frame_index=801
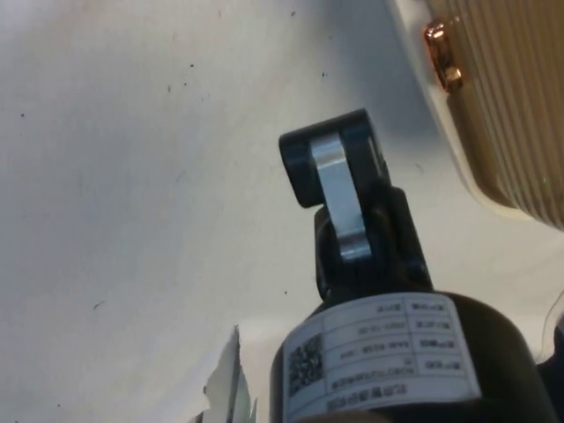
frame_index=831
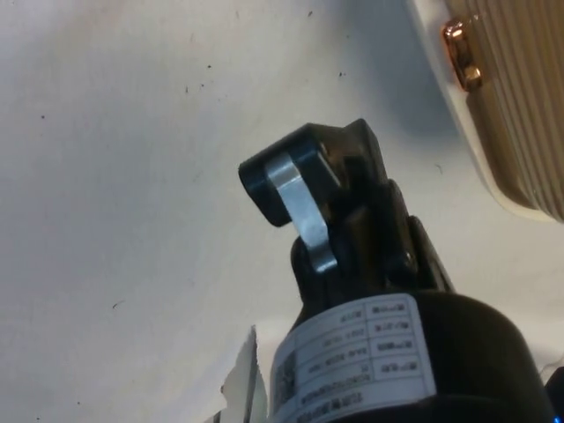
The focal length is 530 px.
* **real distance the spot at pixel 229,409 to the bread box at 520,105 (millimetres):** 542
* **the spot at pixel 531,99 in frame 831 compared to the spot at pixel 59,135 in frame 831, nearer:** spot at pixel 531,99 in frame 831
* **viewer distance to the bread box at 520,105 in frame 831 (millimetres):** 293
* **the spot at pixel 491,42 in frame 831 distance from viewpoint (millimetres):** 275
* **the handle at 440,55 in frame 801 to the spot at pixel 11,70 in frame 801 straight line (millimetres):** 322
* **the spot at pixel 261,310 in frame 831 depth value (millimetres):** 606
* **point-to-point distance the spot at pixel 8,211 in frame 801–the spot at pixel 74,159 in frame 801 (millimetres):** 83
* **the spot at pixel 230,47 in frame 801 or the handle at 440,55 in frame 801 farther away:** spot at pixel 230,47 in frame 801
